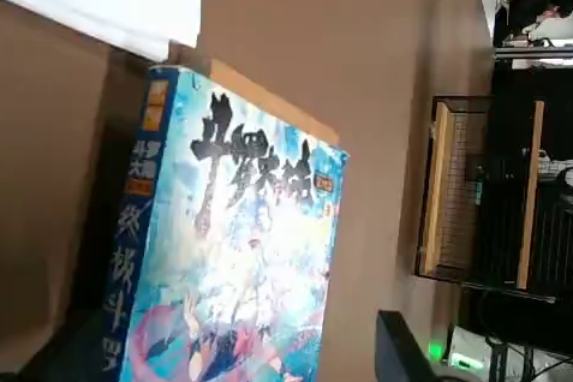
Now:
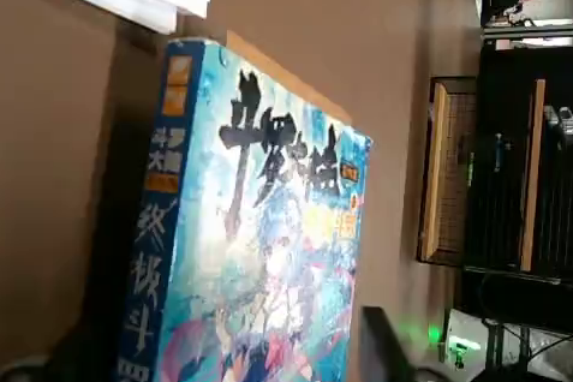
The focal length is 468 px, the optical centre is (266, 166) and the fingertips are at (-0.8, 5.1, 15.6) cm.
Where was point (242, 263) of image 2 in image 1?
[210, 260]
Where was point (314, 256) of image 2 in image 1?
[285, 258]
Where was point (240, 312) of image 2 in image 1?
[208, 302]
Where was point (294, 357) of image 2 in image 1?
[263, 348]
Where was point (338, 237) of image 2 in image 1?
[311, 242]
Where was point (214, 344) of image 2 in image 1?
[182, 328]
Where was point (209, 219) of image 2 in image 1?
[180, 219]
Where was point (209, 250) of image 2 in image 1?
[179, 246]
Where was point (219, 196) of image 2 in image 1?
[189, 200]
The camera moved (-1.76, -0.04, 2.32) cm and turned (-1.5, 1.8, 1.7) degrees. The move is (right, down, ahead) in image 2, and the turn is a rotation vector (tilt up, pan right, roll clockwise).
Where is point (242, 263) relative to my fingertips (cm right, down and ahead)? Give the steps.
In image 1: (210, 260)
Lens distortion: small
Corrected for the turn = (210, 260) rotated by (1.5, -1.8, -1.7) degrees = (198, 250)
Disparity in x = 198 − 242 = -44 px
Pixels from centre = 198 − 266 = -68 px
Depth = (focal length × move right − pixels from centre × move ahead) / disparity = (468 × (-1.76) − (-68) × 2.32) / (-44) = (-823.68 − (-157.76)) / (-44) = -665.92 / (-44) = 15.1 cm
Right of the camera = (x − centre x) × depth / focal length = (242 − 266) × 15.1 / 468 = -0.8 cm
Down from the camera = (y − centre y) × depth / focal length = (263 − 166) × 15.1 / 468 = 3.1 cm
Offset = (right, down, depth) − fingertips = (-0.8, 3.1, 15.1) − (-0.8, 5.1, 15.6) = (0.0, -2.0, -0.5) cm
Between the fingers? no
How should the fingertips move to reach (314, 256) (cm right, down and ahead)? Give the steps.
In image 1: (285, 258)
Lens distortion: small
Corrected for the turn = (285, 258) rotated by (1.5, -1.8, -1.7) degrees = (273, 245)
Disparity in x = 273 − 314 = -41 px
Pixels from centre = 273 − 266 = 7 px
Depth = (focal length × move right − pixels from centre × move ahead) / disparity = (468 × (-1.76) − 7 × 2.32) / (-41) = (-823.68 − 16.24) / (-41) = -839.92 / (-41) = 20.5 cm
Right of the camera = (x − centre x) × depth / focal length = (314 − 266) × 20.5 / 468 = 2.1 cm
Down from the camera = (y − centre y) × depth / focal length = (256 − 166) × 20.5 / 468 = 3.9 cm
Offset = (right, down, depth) − fingertips = (2.1, 3.9, 20.5) − (-0.8, 5.1, 15.6) = (2.9, -1.2, 4.9) cm
Between the fingers? no
